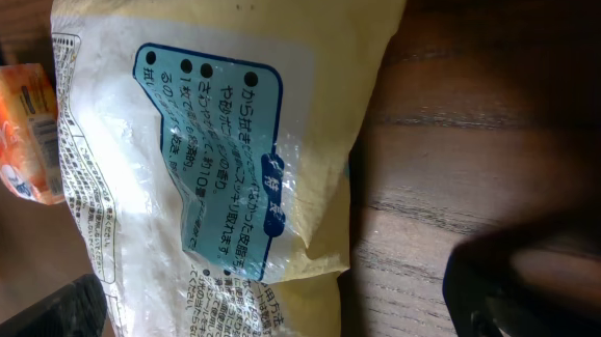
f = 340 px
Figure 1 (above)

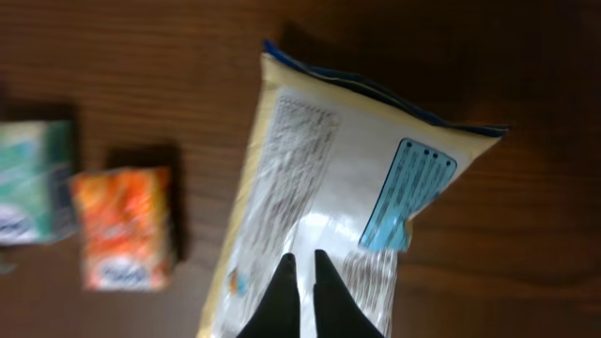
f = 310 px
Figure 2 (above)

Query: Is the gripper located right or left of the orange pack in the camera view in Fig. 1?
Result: right
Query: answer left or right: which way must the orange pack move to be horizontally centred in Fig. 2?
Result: right
